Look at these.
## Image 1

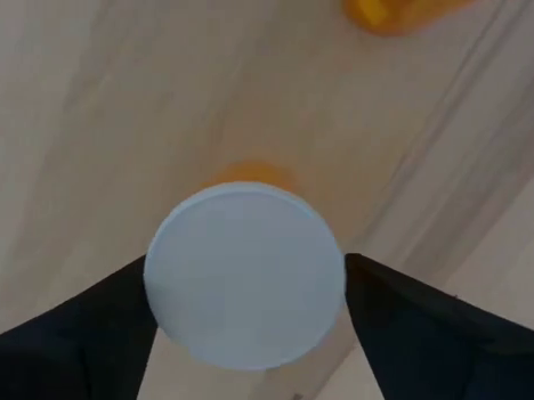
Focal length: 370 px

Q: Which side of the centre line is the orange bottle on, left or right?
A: right
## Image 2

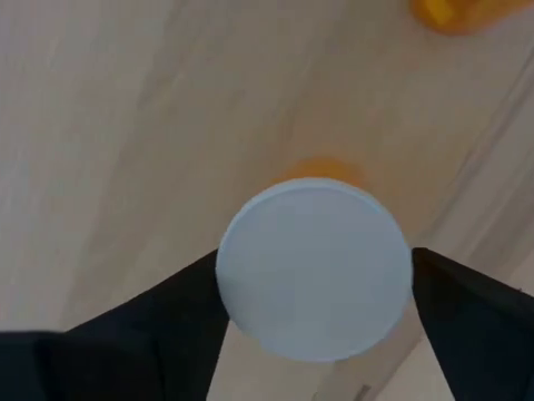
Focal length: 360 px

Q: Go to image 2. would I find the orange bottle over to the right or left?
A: right
